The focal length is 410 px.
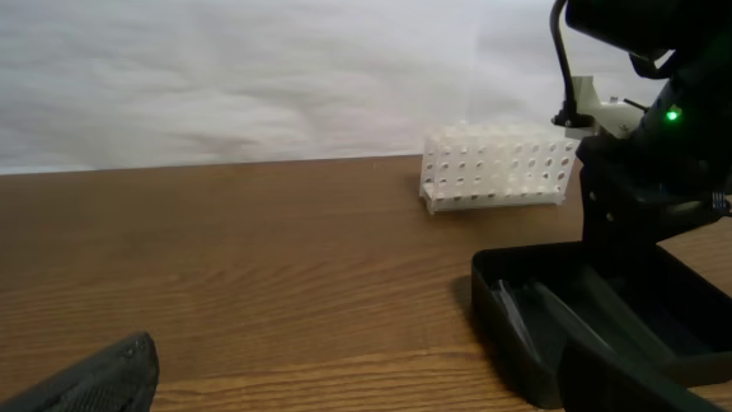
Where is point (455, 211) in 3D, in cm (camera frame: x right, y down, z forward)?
(10.9, 0.7, 50.5)

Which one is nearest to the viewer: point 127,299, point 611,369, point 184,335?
point 611,369

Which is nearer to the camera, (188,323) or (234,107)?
(188,323)

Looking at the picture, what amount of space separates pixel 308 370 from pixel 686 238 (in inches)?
17.76

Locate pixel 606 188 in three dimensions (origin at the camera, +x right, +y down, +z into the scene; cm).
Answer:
(16.4, -1.2, 28.2)

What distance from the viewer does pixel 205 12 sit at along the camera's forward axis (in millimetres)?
512

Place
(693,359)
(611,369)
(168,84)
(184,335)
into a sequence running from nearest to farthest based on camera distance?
(611,369) < (693,359) < (184,335) < (168,84)

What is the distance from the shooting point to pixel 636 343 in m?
0.330

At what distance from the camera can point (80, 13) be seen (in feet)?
1.609

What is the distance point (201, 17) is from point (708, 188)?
542mm

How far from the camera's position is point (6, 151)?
55.5cm

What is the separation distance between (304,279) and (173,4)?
38.4 centimetres

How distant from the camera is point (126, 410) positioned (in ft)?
0.280

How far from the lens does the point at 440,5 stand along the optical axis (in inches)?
21.98

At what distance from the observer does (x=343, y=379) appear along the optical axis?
292 millimetres

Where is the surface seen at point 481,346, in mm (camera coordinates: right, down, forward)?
(90, 111, 325)

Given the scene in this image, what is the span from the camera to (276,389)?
0.283 meters

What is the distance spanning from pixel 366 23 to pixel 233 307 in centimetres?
40.6

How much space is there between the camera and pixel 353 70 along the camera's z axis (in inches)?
22.92

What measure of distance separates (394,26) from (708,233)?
1.513ft

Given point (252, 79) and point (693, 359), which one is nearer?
point (693, 359)

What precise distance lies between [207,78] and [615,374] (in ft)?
1.900

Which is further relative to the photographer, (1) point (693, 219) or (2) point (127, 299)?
(2) point (127, 299)
